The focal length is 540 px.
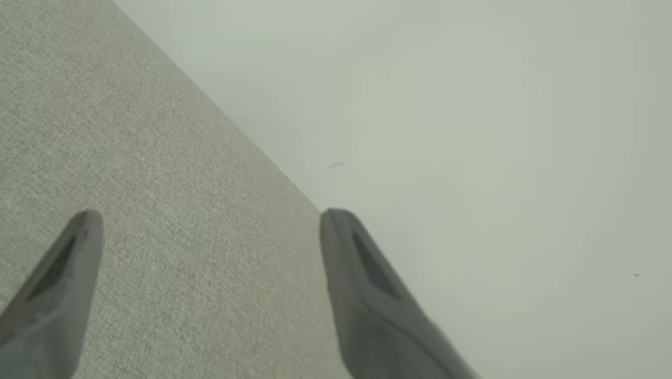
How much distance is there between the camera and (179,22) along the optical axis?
0.557 meters

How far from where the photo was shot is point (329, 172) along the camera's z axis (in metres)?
0.669

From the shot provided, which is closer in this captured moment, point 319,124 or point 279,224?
point 279,224

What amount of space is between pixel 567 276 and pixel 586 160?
0.564 ft

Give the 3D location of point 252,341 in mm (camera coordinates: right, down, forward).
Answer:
(-44, 80, 279)

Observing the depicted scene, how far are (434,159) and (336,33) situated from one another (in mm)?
192

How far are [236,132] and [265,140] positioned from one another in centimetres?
18.6

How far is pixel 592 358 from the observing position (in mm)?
867

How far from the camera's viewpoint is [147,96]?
34.2 cm

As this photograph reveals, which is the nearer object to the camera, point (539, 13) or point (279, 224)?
point (279, 224)

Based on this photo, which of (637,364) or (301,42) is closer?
(301,42)

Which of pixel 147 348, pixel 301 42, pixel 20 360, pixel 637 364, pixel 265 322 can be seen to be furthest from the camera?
pixel 637 364

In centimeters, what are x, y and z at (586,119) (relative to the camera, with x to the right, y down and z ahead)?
(26.7, -7.5, 67.3)

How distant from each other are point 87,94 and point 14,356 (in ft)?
0.797

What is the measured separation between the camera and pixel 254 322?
0.957 feet

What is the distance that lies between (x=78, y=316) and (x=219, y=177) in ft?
0.927

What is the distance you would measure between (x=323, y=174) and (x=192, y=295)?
0.422m

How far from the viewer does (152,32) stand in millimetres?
556

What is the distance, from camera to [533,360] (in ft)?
2.826

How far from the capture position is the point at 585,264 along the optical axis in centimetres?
77.8

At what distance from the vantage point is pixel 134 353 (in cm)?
20.6

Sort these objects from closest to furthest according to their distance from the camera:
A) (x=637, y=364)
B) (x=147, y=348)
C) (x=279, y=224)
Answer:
(x=147, y=348) → (x=279, y=224) → (x=637, y=364)

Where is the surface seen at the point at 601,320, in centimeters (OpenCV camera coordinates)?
(35.5, 18.2, 83.3)
